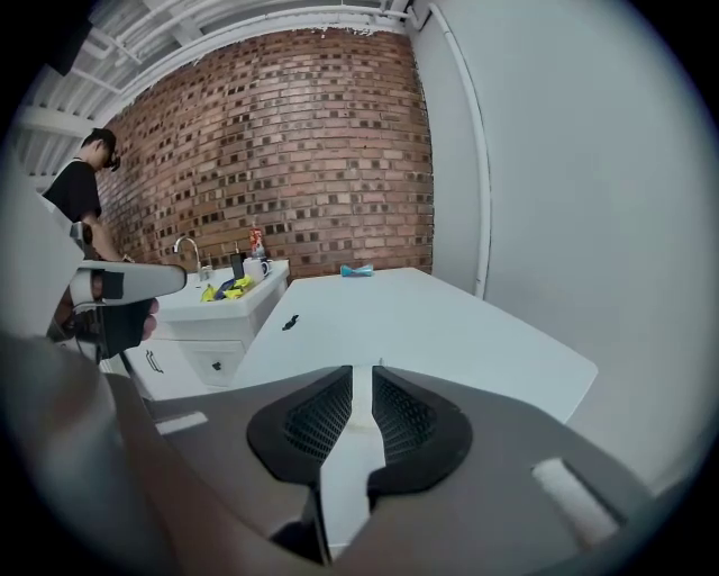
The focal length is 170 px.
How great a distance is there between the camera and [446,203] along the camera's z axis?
0.778 m

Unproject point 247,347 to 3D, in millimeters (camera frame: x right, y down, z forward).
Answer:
(-369, 206, 469)

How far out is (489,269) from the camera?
0.580 meters

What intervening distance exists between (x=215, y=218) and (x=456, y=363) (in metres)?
1.177

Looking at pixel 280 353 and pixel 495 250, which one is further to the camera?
pixel 495 250

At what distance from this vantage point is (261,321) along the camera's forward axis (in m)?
0.530

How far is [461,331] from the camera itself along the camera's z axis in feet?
1.036

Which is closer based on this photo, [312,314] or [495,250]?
[312,314]

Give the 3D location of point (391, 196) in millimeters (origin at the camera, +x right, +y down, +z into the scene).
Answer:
(163, -474, 846)

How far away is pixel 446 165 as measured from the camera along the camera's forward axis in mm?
704

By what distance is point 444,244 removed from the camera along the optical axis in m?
0.861

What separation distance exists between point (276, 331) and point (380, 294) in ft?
1.055

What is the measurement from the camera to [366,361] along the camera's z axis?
0.261 metres

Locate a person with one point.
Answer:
(82, 192)

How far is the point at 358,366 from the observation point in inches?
9.95

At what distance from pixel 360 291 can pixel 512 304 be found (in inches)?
21.81

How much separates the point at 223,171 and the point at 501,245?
4.420 feet

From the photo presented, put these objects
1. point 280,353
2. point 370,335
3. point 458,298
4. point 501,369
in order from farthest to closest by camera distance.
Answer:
1. point 458,298
2. point 370,335
3. point 280,353
4. point 501,369
